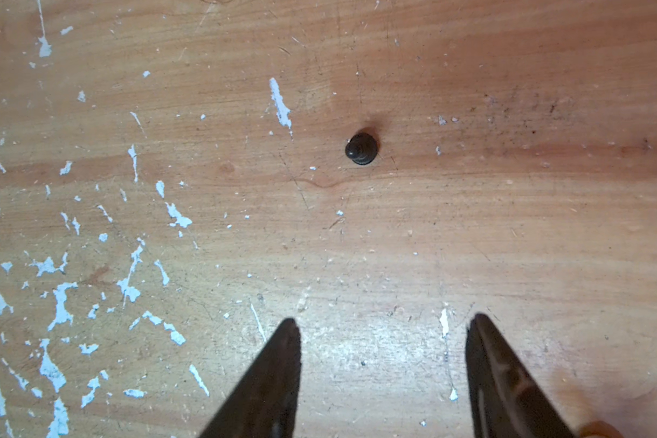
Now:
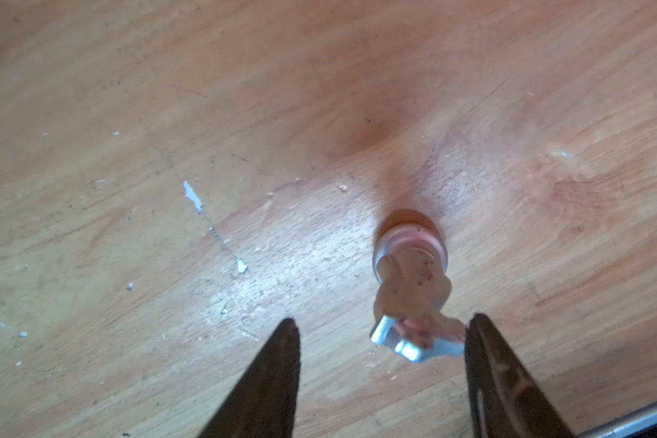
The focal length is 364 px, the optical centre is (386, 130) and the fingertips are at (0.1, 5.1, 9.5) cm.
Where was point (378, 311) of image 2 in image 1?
out of view
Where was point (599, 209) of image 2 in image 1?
out of view
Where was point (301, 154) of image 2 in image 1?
[541, 335]
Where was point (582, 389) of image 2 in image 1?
out of view
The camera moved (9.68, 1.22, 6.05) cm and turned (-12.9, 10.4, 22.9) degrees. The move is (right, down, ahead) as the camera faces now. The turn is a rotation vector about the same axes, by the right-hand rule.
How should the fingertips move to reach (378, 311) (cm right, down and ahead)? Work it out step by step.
Same point in image 1: out of view, so can't triangulate
Depth: about 11.0 cm
Right of the camera: about -0.2 cm
Down from the camera: about 5.1 cm
From the fingertips = (right, down, depth) - fingertips = (-0.2, 5.1, 11.0) - (0.1, 5.1, 9.5) = (-0.3, 0.0, 1.5) cm
Between the fingers? maybe
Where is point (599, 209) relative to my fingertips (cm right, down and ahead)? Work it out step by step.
Same point in image 1: out of view, so can't triangulate
Depth: about 15.1 cm
Right of the camera: about 8.9 cm
Down from the camera: about 3.1 cm
From the fingertips = (right, down, depth) - fingertips = (8.9, 3.1, 15.1) - (0.1, 5.1, 9.5) = (8.8, -2.0, 5.6) cm
Between the fingers? no
